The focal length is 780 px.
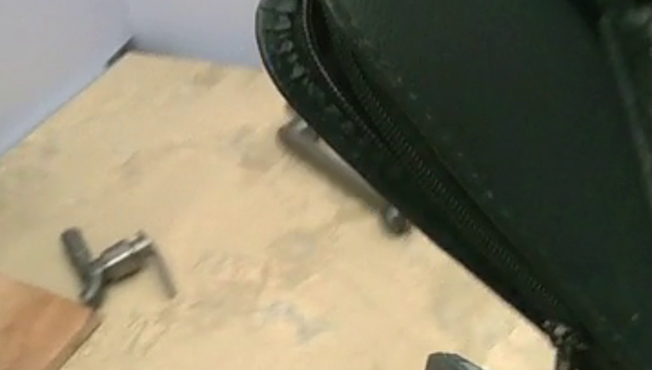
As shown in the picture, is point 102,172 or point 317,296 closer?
point 317,296

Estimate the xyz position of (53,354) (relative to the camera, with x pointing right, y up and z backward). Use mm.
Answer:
(-216, -134, -593)

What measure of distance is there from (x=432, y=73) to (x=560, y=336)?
0.261 ft

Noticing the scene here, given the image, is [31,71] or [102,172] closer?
[102,172]

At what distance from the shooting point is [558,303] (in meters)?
0.213

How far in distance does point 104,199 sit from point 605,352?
63.3 cm

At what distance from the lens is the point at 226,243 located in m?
0.698

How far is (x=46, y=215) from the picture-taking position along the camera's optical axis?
0.761 m

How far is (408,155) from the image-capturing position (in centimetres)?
20.5

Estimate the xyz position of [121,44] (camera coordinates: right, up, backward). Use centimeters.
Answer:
(-28.1, 19.1, -105.4)

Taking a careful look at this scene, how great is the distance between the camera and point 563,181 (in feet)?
0.722

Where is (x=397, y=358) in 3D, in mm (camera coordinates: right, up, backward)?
(51, -127, -578)

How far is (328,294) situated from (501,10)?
1.430 feet

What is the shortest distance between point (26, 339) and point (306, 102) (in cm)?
48.7

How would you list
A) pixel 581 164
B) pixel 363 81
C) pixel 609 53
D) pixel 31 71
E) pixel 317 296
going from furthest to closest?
pixel 31 71, pixel 317 296, pixel 609 53, pixel 581 164, pixel 363 81

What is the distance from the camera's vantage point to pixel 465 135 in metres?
0.204

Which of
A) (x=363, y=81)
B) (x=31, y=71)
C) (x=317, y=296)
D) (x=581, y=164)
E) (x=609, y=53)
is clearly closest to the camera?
(x=363, y=81)

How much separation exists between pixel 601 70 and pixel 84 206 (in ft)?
2.019

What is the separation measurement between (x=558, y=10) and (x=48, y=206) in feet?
2.098

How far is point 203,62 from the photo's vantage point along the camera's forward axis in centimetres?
98.0

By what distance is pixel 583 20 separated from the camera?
251 millimetres

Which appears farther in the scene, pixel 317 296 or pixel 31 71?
pixel 31 71

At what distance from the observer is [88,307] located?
25.02 inches
